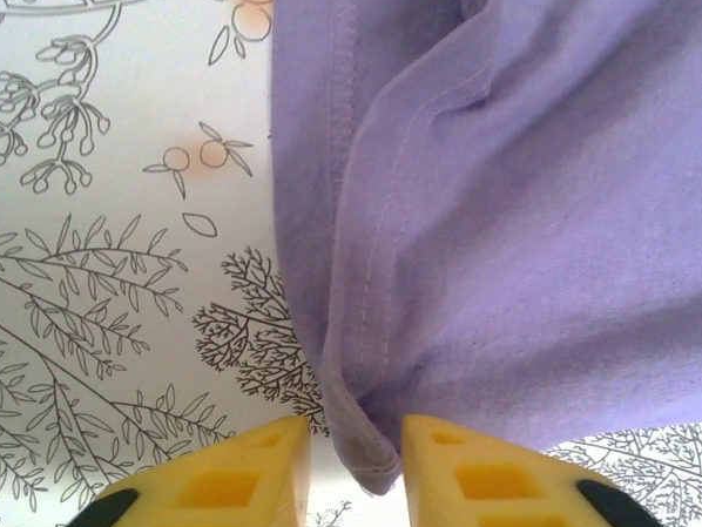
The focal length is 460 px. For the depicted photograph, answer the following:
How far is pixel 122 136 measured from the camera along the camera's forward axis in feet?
0.360

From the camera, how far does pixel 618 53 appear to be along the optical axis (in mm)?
118

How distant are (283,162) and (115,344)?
61 millimetres

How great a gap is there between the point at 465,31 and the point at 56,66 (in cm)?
10.0

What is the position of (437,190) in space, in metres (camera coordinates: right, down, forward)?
(0.022, -0.018, 0.117)

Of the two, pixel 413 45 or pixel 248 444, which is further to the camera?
pixel 413 45

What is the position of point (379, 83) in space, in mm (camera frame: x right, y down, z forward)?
(7, -45, 115)

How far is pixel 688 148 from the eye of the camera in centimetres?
12.1

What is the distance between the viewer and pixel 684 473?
0.128m

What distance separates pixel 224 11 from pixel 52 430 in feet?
0.365

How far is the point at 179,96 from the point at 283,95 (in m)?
0.025

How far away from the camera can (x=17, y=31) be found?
0.106m

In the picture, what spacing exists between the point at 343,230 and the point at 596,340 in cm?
7.2

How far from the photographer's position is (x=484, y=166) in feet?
0.389

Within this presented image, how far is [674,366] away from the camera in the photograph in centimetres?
12.0

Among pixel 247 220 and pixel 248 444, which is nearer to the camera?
pixel 248 444

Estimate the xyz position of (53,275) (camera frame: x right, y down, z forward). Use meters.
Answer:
(-0.072, 0.003, 0.109)

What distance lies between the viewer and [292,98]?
11.3 cm

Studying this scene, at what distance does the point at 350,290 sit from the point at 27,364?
3.18 inches

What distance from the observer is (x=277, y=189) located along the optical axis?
0.113 meters

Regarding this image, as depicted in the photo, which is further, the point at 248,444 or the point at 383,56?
the point at 383,56
